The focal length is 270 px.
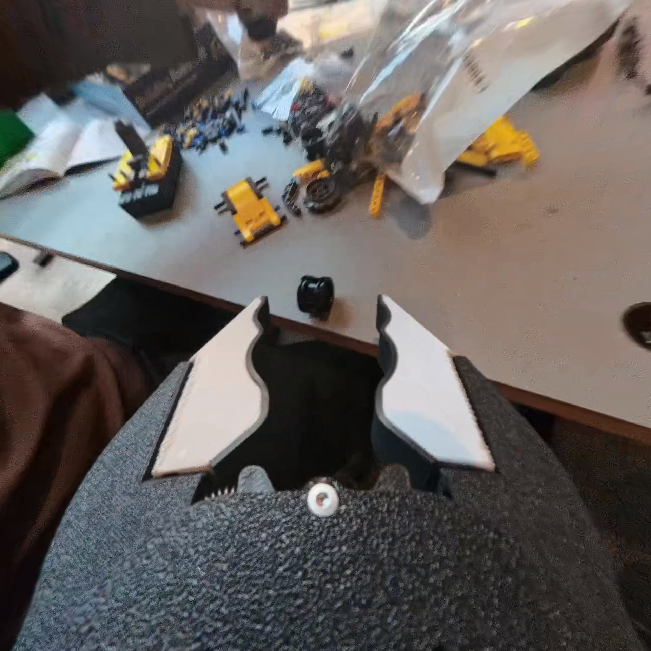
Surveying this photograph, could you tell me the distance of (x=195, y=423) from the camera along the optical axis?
70 millimetres

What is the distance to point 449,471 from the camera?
0.06m

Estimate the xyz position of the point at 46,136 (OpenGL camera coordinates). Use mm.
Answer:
(-485, 328, -475)

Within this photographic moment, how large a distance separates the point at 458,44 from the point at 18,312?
436mm

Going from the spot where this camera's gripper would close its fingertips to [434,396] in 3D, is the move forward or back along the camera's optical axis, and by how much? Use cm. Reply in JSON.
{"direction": "back", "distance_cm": 7.4}

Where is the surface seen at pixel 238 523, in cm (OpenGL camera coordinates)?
(-1.5, -3.5, -4.8)

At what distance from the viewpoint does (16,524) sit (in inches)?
7.06

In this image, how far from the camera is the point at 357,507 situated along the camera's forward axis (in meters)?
0.05

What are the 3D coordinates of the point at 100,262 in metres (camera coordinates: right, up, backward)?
(-0.272, 0.076, -0.330)

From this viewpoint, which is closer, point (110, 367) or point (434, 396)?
point (434, 396)

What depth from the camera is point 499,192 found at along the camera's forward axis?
23.5 centimetres

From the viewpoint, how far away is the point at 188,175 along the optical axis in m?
0.36

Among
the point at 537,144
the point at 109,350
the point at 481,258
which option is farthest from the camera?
the point at 109,350

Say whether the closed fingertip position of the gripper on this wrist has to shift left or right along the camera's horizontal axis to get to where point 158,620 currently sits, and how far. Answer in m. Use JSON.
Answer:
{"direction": "left", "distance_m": 0.023}

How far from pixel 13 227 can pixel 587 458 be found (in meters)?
1.24

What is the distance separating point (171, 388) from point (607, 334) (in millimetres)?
240

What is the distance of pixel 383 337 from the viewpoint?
106 millimetres

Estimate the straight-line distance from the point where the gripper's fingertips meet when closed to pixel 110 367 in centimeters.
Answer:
26.3

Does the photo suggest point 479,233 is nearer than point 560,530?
No

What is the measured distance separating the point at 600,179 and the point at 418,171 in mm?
148

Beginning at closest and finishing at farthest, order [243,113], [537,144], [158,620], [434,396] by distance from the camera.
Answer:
[158,620] < [434,396] < [537,144] < [243,113]

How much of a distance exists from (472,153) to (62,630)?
1.123 ft

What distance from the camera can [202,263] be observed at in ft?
0.94

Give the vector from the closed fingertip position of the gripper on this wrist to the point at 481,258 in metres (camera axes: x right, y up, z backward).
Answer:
(0.122, 0.038, -0.061)

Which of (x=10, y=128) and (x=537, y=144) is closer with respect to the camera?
(x=537, y=144)

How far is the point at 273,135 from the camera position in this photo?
35.7 centimetres

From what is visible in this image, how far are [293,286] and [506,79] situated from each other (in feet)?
0.65
